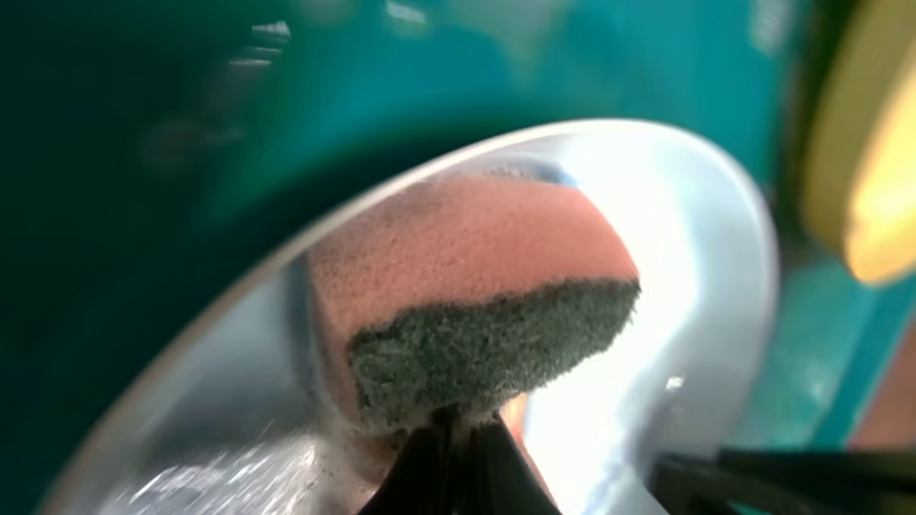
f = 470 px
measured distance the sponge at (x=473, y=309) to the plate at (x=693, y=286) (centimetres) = 9.7
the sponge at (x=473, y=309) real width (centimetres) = 4.5
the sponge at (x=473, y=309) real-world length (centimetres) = 6.6
